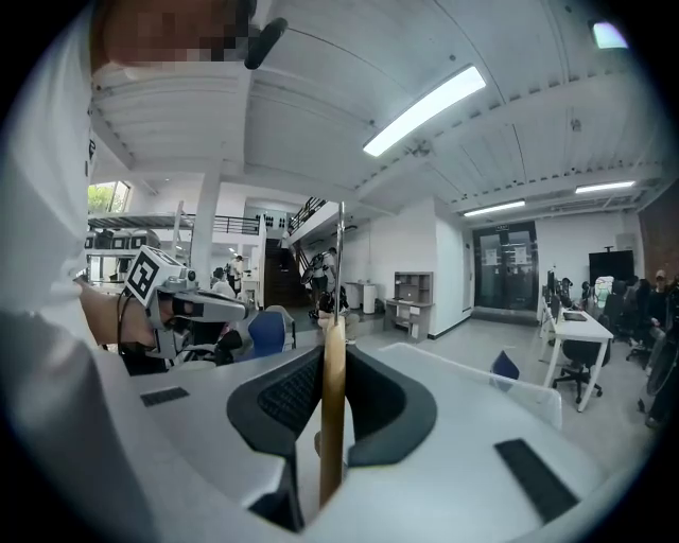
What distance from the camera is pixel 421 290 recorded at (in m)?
2.956

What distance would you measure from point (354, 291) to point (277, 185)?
3.215 meters

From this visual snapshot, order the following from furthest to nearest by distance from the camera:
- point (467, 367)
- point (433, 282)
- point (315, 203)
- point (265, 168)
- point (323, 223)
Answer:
point (315, 203)
point (323, 223)
point (433, 282)
point (265, 168)
point (467, 367)

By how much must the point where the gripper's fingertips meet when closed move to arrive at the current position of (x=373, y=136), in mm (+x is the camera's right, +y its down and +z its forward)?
(318, -1269, 1105)

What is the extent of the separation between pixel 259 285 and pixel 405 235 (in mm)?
3747

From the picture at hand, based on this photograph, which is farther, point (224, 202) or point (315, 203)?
point (224, 202)

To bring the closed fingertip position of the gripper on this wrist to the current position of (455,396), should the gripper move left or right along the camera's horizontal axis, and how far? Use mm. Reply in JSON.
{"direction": "right", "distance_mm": 412}

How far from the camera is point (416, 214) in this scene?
314.7cm

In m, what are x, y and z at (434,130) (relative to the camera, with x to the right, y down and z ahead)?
(1.094, -1.593, 1.350)

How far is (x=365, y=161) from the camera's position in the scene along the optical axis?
6.874 feet

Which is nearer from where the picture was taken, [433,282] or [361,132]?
[361,132]

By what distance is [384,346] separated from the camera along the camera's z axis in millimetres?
2603

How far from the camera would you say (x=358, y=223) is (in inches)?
190.56

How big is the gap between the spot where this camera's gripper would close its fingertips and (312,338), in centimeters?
276.0

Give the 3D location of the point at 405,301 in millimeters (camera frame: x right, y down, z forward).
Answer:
(1323, 686, 3052)

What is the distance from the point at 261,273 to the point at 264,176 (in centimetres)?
245.1

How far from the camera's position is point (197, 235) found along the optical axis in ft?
5.505

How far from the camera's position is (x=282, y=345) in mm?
1545

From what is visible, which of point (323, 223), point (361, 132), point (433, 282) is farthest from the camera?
point (323, 223)

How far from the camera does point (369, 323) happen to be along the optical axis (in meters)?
3.190

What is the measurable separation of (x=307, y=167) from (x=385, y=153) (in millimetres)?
1200

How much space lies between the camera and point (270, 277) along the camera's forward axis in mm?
4557

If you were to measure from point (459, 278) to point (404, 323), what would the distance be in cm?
181.8

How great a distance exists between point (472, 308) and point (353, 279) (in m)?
3.847

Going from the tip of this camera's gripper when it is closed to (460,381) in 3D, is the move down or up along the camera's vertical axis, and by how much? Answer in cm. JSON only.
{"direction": "down", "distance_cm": 33.7}

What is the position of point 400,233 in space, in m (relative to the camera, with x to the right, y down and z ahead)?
(1.388, -0.785, 3.506)

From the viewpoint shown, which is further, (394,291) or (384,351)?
(394,291)
